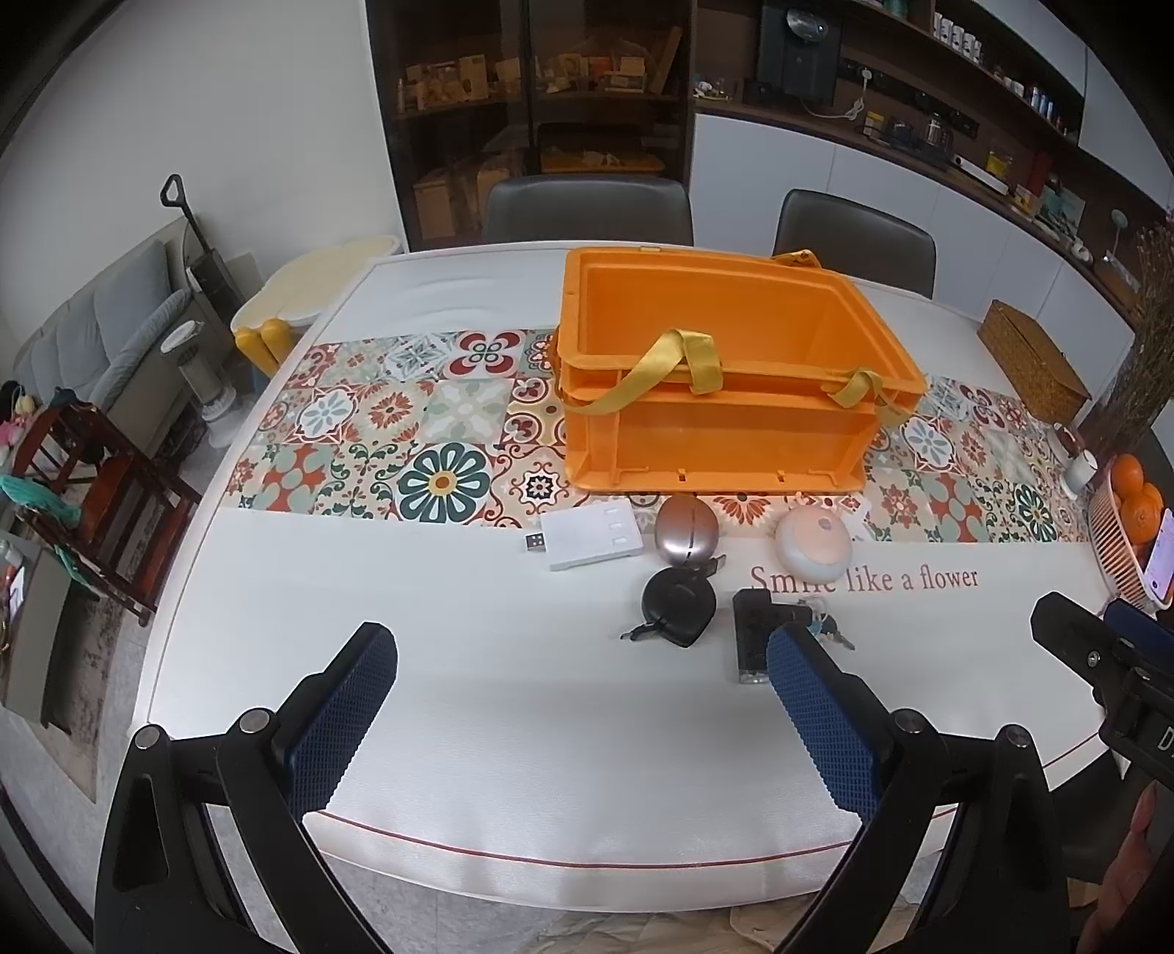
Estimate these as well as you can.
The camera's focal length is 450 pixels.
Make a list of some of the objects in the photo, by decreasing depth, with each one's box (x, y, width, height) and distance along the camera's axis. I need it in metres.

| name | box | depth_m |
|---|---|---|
| black leather chair | [483, 173, 210, 73] | 0.688 |
| black leather chair | [774, 189, 162, 108] | 0.660 |
| orange plastic crate | [555, 248, 371, 245] | 0.444 |
| white USB device | [525, 498, 118, 72] | 0.361 |
| rose gold computer mouse | [654, 494, 65, 73] | 0.343 |
| pink round device | [775, 506, 77, 78] | 0.329 |
| black car key | [621, 556, 104, 91] | 0.316 |
| black car key | [732, 588, 81, 95] | 0.309 |

